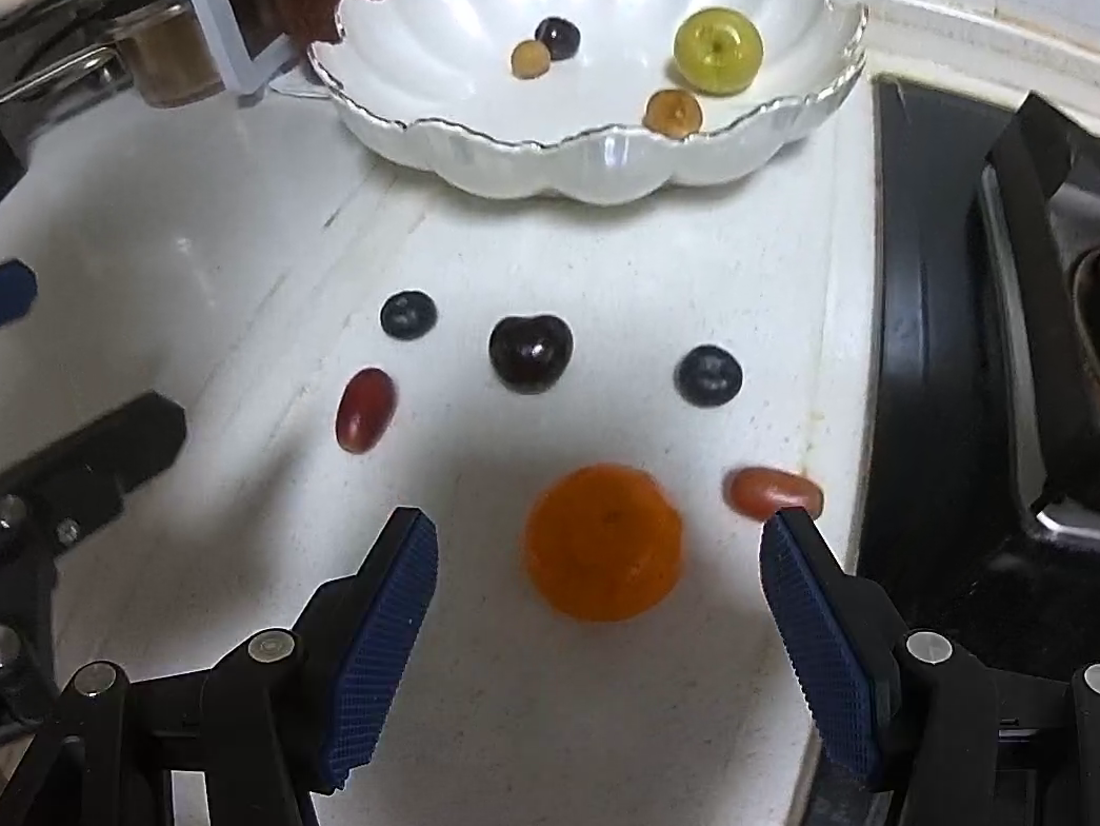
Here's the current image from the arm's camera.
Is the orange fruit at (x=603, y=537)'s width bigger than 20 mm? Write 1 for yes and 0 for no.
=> 1
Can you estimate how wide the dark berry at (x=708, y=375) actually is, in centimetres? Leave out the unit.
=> 2.2
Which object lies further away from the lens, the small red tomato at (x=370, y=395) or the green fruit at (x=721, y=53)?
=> green fruit
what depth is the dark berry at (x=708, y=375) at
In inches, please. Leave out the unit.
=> 8.6
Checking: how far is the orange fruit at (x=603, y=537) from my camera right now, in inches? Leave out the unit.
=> 6.4
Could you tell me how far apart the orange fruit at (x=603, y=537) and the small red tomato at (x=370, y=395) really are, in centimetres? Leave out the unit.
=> 10.3
